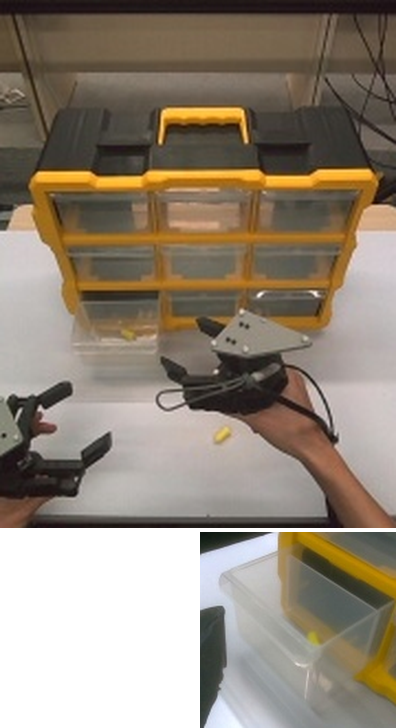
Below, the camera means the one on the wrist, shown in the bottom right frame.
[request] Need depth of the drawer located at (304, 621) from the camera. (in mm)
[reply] That's 318 millimeters.
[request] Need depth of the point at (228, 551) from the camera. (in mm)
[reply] That's 476 millimeters.
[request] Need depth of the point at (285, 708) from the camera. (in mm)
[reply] That's 277 millimeters.
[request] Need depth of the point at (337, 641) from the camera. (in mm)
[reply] That's 206 millimeters.
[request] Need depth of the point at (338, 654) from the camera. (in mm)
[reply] That's 222 millimeters.
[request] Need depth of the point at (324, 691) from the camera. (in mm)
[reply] That's 255 millimeters.
